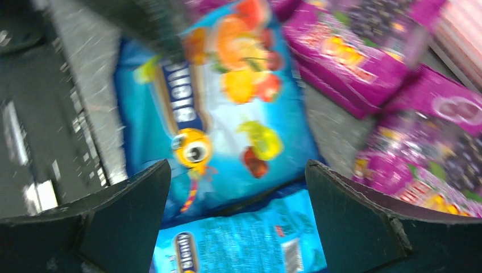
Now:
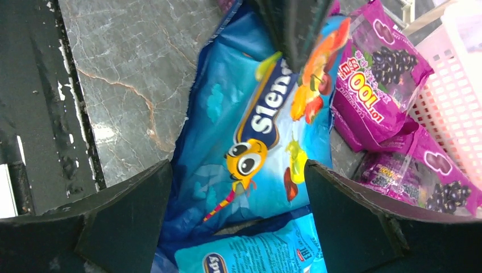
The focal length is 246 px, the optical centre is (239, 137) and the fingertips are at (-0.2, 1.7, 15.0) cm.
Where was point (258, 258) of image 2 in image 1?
[228, 234]
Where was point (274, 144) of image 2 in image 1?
[210, 128]
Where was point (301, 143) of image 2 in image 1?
[264, 122]
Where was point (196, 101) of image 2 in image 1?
[123, 114]
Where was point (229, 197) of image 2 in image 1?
[194, 185]
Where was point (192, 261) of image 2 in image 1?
[165, 239]
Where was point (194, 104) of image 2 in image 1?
[123, 117]
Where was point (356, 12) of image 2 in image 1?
out of view
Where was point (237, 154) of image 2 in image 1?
[181, 146]
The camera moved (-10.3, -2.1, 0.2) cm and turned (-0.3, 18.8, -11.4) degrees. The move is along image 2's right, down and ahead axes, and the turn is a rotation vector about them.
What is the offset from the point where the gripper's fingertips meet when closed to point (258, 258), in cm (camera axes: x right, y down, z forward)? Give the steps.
In image 1: (228, 234)
Lens distortion: small
Corrected for the turn = (228, 234) rotated by (0.3, -18.8, 11.4) degrees = (122, 228)
Disparity in x = 122 - 258 = -136 px
Pixels from centre = 122 - 239 = -117 px
Depth = (focal length * move right - pixels from centre * move ahead) / disparity = (246 * (-10.3) - (-117) * 0.2) / (-136) = (-2533.8 - (-23.4)) / (-136) = -2510.4 / (-136) = 18.5 cm
Right of the camera = (x - centre x) * depth / focal length = (258 - 239) * 18.5 / 246 = 1.4 cm
Down from the camera = (y - centre y) * depth / focal length = (258 - 137) * 18.5 / 246 = 9.1 cm
Offset = (right, down, depth) - fingertips = (1.4, 9.1, 18.5) - (-0.2, 1.7, 15.0) = (1.6, 7.4, 3.5) cm
If I closed now, would that point be between the fingertips? no
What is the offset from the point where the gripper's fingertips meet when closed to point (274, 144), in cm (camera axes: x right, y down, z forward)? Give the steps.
In image 1: (210, 128)
Lens distortion: small
Corrected for the turn = (210, 128) rotated by (0.3, -18.8, 11.4) degrees = (125, 111)
Disparity in x = 125 - 274 = -149 px
Pixels from centre = 125 - 239 = -114 px
Depth = (focal length * move right - pixels from centre * move ahead) / disparity = (246 * (-10.3) - (-114) * 0.2) / (-149) = (-2533.8 - (-22.8)) / (-149) = -2511 / (-149) = 16.9 cm
Right of the camera = (x - centre x) * depth / focal length = (274 - 239) * 16.9 / 246 = 2.4 cm
Down from the camera = (y - centre y) * depth / focal length = (144 - 137) * 16.9 / 246 = 0.5 cm
Offset = (right, down, depth) - fingertips = (2.4, 0.5, 16.9) - (-0.2, 1.7, 15.0) = (2.6, -1.2, 1.9) cm
If I closed now, would that point be between the fingertips? no
